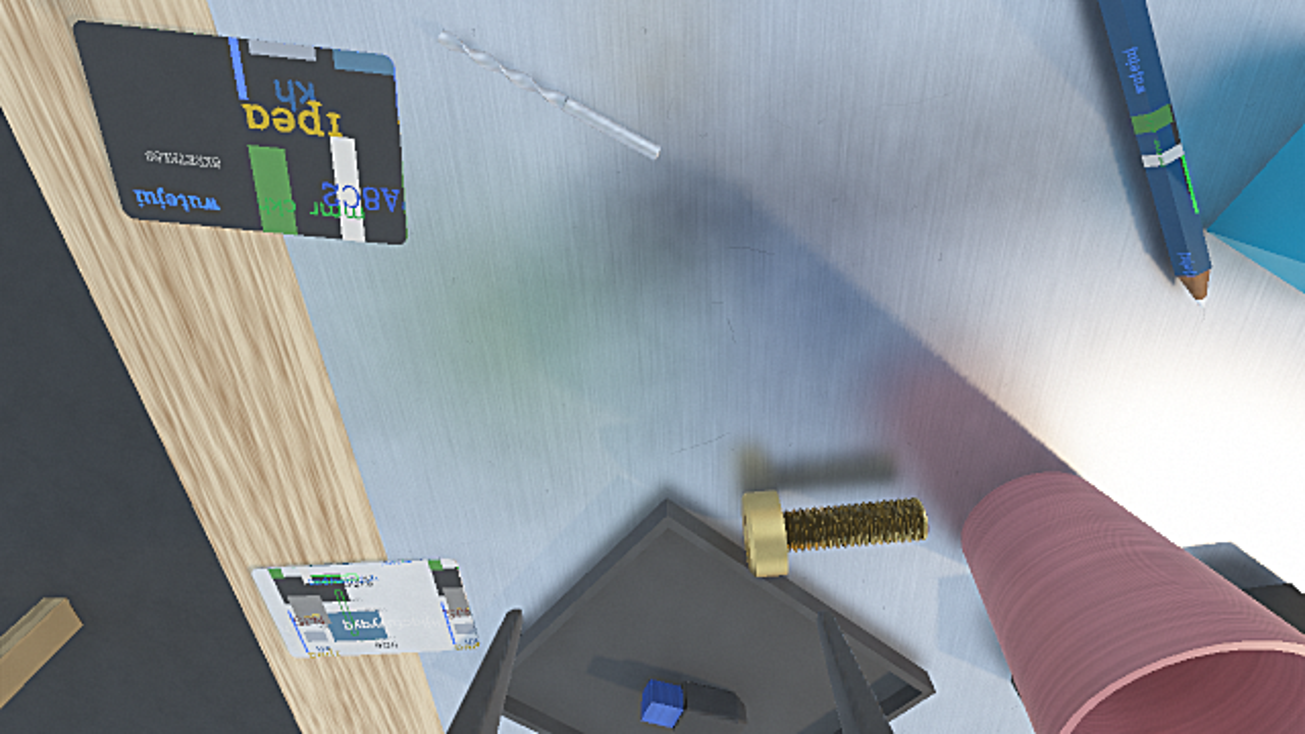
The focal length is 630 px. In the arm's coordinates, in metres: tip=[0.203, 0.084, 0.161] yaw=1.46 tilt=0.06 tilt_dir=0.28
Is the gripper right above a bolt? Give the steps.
Bolt: at (822, 529)
Going straight down, the gripper lands at: (662, 402)
Error right in the image ≈ 0.057 m
Error up in the image ≈ -0.042 m
Image right, in the arm's axes = (cos(yaw), sin(yaw)) = (cos(1.46), sin(1.46)) = (0.111, 0.994)
Image up, in the arm's axes = (-sin(yaw), cos(yaw)) = (-0.994, 0.111)
Move = error right · image right + error up · image up = 0.057 · (0.111, 0.994) + (-0.042) · (-0.994, 0.111) = (0.048, 0.052) m
Goal = tip + move = (0.203, 0.084) + (0.048, 0.052) = (0.251, 0.136) m
Length of the move = √(0.048² + 0.052²) = 0.071 m
Lined up (within 0.02 m)? 0.071 ≥ 0.02, so no
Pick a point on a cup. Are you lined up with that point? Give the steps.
Cup: at (1124, 620)
Going straight down, the gripper lands at: (662, 402)
Error right in the image ≈ 0.126 m
Error up in the image ≈ -0.030 m
Image right, in the arm's axes = (cos(yaw), sin(yaw)) = (cos(1.46), sin(1.46)) = (0.111, 0.994)
Image up, in the arm's axes = (-sin(yaw), cos(yaw)) = (-0.994, 0.111)
Move = error right · image right + error up · image up = 0.126 · (0.111, 0.994) + (-0.030) · (-0.994, 0.111) = (0.044, 0.122) m
Goal = tip + move = (0.203, 0.084) + (0.044, 0.122) = (0.247, 0.206) m
Length of the move = √(0.044² + 0.122²) = 0.130 m
Lined up (within 0.02 m)? 0.130 ≥ 0.02, so no
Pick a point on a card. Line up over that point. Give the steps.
Card: at (247, 133)
Going straight down, the gripper lands at: (662, 402)
Error right in the image ≈ -0.119 m
Error up in the image ≈ 0.092 m
Image right, in the arm's axes = (cos(yaw), sin(yaw)) = (cos(1.46), sin(1.46)) = (0.111, 0.994)
Image up, in the arm's axes = (-sin(yaw), cos(yaw)) = (-0.994, 0.111)
Move = error right · image right + error up · image up = -0.119 · (0.111, 0.994) + 0.092 · (-0.994, 0.111) = (-0.105, -0.108) m
Goal = tip + move = (0.203, 0.084) + (-0.105, -0.108) = (0.098, -0.024) m
Length of the move = √((-0.105)² + (-0.108)²) = 0.151 m
Lined up before moving (within 0.02 m)? 0.151 ≥ 0.02, so no
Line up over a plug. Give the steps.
Plug: at (692, 708)
Going straight down, the gripper lands at: (662, 402)
Error right in the image ≈ 0.011 m
Error up in the image ≈ -0.146 m
Image right, in the arm's axes = (cos(yaw), sin(yaw)) = (cos(1.46), sin(1.46)) = (0.111, 0.994)
Image up, in the arm's axes = (-sin(yaw), cos(yaw)) = (-0.994, 0.111)
Move = error right · image right + error up · image up = 0.011 · (0.111, 0.994) + (-0.146) · (-0.994, 0.111) = (0.146, -0.005) m
Goal = tip + move = (0.203, 0.084) + (0.146, -0.005) = (0.349, 0.079) m
Length of the move = √(0.146² + (-0.005)²) = 0.146 m
Lined up before moving (within 0.02 m)? 0.146 ≥ 0.02, so no
